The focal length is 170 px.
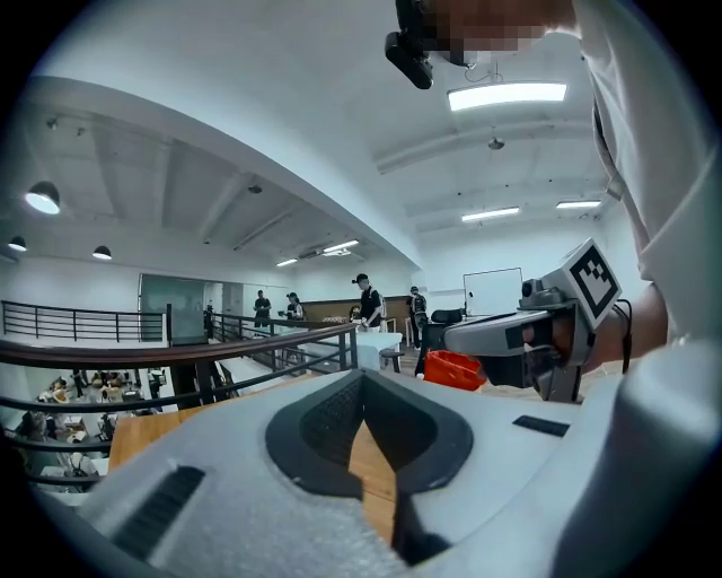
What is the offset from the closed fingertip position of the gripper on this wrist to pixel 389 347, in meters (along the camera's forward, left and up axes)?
(1.991, -0.364, -0.727)

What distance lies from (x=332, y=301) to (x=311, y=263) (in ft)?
6.42

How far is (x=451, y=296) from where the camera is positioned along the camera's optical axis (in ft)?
14.92

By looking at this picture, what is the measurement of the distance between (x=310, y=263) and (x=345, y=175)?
5609 millimetres

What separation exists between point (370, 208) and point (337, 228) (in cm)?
272.2

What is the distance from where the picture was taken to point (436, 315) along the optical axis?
1780 millimetres

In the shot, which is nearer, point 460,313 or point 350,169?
point 460,313

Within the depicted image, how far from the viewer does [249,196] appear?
3.16 m

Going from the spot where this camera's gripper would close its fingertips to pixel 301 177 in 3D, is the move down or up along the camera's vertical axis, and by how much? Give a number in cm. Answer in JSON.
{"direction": "up", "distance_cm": 91.8}

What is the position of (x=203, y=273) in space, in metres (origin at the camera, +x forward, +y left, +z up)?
(4.619, 5.371, 0.431)

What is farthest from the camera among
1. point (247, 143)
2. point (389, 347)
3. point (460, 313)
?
point (389, 347)

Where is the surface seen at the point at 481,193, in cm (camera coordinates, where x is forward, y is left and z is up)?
(315.8, -276.3, 213.2)

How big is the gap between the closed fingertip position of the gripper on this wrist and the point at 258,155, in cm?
139.2

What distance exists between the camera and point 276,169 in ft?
3.44

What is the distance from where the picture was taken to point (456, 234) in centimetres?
453.9

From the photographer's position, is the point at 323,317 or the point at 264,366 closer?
the point at 264,366

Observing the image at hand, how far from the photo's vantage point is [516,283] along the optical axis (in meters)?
2.80

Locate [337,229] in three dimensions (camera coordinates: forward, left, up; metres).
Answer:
(4.860, 0.672, 1.670)

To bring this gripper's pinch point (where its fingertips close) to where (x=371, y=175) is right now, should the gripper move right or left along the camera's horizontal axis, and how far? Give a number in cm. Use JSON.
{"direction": "right", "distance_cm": 16.5}

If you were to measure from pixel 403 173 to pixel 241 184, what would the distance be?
3.21 m

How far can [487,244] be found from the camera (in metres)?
4.08

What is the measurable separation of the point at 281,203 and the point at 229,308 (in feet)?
14.55

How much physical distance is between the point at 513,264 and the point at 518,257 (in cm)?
23.6

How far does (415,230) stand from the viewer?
184.74 inches

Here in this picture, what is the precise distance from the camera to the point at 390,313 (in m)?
5.57

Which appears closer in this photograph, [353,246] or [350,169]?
[350,169]

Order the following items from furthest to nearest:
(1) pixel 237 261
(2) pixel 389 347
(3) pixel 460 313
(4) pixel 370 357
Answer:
(1) pixel 237 261, (2) pixel 389 347, (4) pixel 370 357, (3) pixel 460 313
